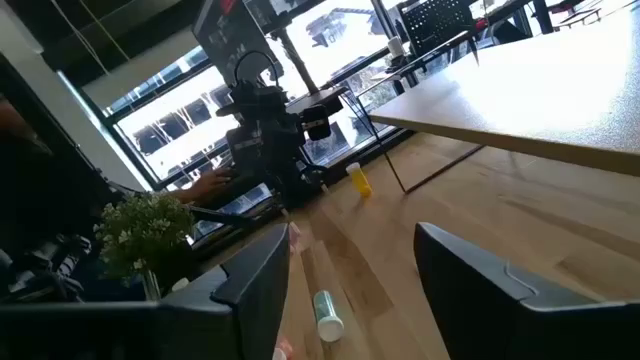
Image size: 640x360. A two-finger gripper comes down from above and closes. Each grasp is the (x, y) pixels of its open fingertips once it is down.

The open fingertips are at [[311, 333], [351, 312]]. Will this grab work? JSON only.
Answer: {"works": true}

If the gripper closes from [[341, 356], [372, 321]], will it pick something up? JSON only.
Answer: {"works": false, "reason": "misses"}

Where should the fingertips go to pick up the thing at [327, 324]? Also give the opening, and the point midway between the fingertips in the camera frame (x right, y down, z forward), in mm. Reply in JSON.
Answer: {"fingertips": [[312, 325], [345, 305]], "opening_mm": 43, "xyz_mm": [2, 153, 365]}

